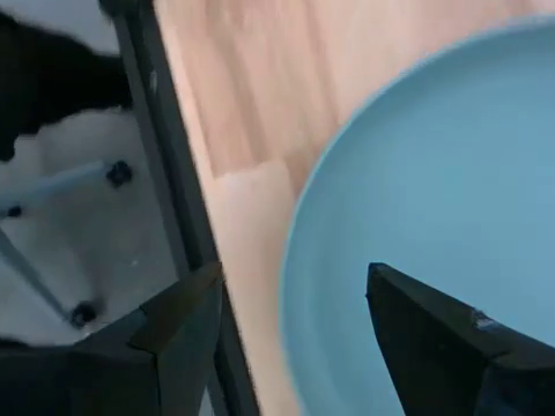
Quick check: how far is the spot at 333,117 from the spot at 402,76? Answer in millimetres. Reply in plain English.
The direct distance between the spot at 333,117 and the spot at 402,76 works out to 29 mm.
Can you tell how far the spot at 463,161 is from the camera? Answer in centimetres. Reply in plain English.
From the viewpoint of this photo, the spot at 463,161 is 13.9 cm away.
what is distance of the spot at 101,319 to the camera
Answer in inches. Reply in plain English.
The camera is separated from the spot at 101,319 by 36.1 in.
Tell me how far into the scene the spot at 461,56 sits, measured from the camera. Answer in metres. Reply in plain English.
The spot at 461,56 appears at a camera distance of 0.129 m.
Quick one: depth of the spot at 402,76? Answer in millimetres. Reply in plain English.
The spot at 402,76 lies at roughly 130 mm from the camera.
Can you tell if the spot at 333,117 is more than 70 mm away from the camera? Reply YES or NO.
YES
